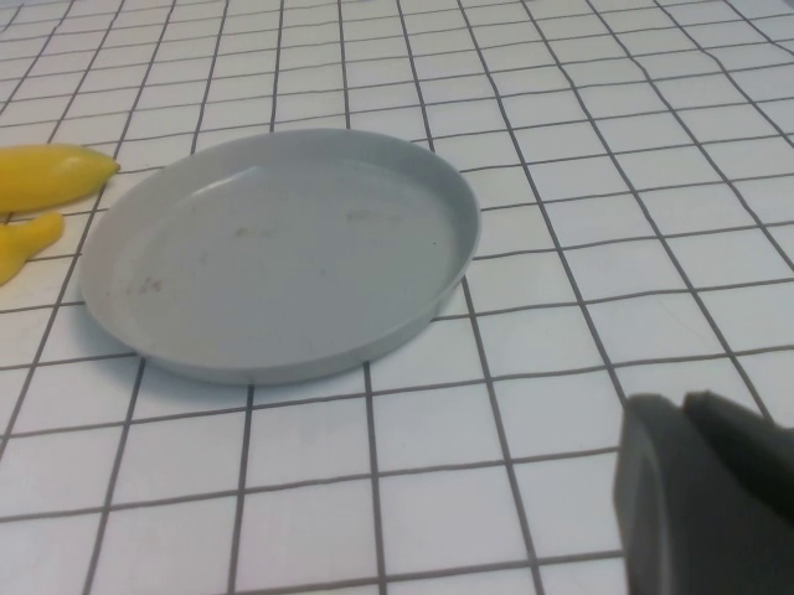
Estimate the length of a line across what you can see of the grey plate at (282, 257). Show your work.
Real size ≈ 18.3 cm
Edge pixels: (81, 284), (477, 231)
Apparent size = √((477 - 81)² + (284 - 231)²) = 400 px
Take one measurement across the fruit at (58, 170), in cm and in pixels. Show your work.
Real size ≈ 3.3 cm
Edge pixels: (57, 144), (60, 203)
Apparent size = √((60 - 57)² + (203 - 144)²) = 59 px
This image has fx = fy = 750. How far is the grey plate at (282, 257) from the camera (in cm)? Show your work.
Depth = focal length · real size / apparent size = 750 · 18.3 / 400 = 34.3 cm
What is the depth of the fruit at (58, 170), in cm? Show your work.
Depth = focal length · real size / apparent size = 750 · 3.3 / 59 = 41.9 cm
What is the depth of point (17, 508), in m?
0.274
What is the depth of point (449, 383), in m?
0.302
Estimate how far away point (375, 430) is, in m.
0.287
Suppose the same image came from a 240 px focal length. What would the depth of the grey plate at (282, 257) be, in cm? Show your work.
Depth = focal length · real size / apparent size = 240 · 18.3 / 400 = 11.0 cm
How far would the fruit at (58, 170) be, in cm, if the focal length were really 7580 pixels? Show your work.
Depth = focal length · real size / apparent size = 7580 · 3.3 / 59 = 424.0 cm
